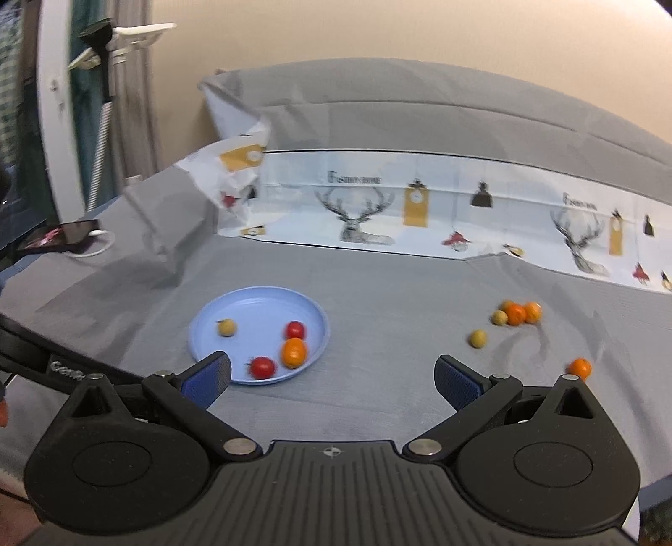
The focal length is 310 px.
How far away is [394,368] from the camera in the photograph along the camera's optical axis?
1.295ft

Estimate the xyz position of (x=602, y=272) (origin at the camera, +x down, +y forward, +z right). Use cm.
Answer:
(-2.3, 58.6, 68.8)

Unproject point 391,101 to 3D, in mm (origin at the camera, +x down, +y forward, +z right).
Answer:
(-423, 645, 136)

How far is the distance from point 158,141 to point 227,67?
1.288 ft

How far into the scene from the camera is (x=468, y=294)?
0.527 meters

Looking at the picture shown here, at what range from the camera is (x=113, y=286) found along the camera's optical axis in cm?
37.8

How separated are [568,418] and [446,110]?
2.446 feet

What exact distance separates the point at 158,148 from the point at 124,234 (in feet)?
2.571

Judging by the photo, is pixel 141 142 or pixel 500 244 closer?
pixel 500 244

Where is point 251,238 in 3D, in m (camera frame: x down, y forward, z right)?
(-0.098, 0.692, -0.186)

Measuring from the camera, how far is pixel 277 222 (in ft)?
2.478

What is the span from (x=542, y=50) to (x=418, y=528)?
1.053 meters

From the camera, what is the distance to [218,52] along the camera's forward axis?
0.772 m

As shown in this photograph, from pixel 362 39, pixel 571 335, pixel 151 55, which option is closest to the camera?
pixel 571 335

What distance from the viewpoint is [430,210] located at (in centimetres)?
72.4

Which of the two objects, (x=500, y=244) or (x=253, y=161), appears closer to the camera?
(x=500, y=244)

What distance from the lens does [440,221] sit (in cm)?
72.7

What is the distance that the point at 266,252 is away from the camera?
2.122 feet

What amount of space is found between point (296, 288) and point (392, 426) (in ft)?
0.982

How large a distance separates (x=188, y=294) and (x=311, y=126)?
19.06 inches

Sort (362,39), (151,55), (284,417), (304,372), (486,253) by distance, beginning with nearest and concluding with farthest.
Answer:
(284,417)
(304,372)
(486,253)
(362,39)
(151,55)

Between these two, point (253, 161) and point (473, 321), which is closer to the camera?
point (473, 321)

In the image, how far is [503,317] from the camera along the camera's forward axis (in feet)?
1.494
